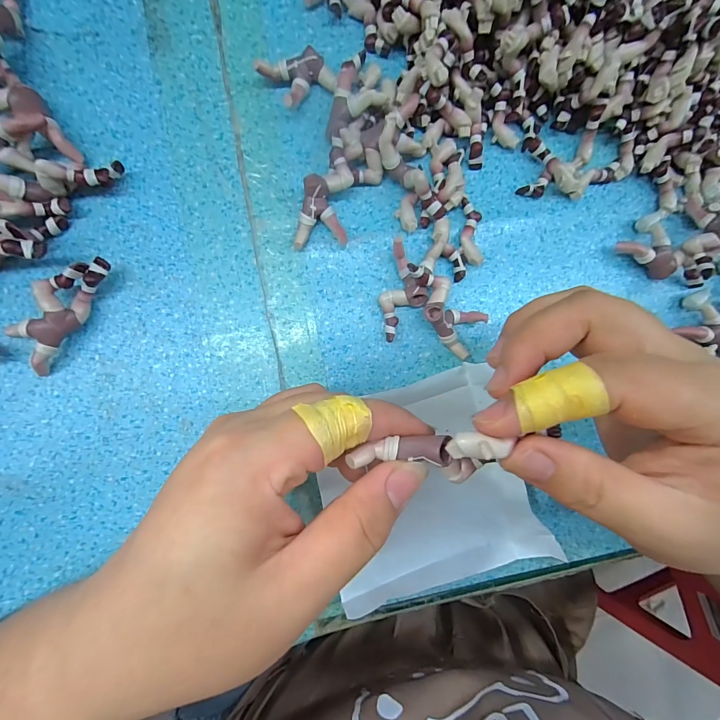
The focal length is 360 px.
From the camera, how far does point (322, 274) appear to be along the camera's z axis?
0.658 ft

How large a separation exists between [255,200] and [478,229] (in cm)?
12.7

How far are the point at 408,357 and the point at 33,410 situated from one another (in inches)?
7.92

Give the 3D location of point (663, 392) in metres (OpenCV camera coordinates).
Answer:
(0.084, 0.009, 0.098)

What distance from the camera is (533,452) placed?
0.366 feet

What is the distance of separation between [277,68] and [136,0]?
0.268 feet

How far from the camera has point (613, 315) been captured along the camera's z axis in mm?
117

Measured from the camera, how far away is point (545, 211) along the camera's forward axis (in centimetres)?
21.4

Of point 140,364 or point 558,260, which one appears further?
point 558,260

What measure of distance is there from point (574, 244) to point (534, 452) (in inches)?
6.37

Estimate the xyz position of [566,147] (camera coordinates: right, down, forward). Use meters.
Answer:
(0.124, -0.128, 0.215)

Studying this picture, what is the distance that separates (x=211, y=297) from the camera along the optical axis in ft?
0.64

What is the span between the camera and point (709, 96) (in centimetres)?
19.5

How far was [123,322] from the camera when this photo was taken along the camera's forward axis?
0.622 ft

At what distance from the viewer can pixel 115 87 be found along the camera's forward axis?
0.608 feet

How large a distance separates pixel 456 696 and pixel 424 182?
289 mm

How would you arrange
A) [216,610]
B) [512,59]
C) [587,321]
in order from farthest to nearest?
[512,59] > [587,321] > [216,610]

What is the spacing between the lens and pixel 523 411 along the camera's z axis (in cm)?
10.9

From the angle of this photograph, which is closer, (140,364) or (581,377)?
(581,377)

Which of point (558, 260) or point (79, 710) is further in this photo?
point (558, 260)

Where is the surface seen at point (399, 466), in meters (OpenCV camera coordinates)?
(0.014, 0.037, 0.124)

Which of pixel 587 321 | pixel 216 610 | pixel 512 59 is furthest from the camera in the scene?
pixel 512 59

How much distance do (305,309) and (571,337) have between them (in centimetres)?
13.1
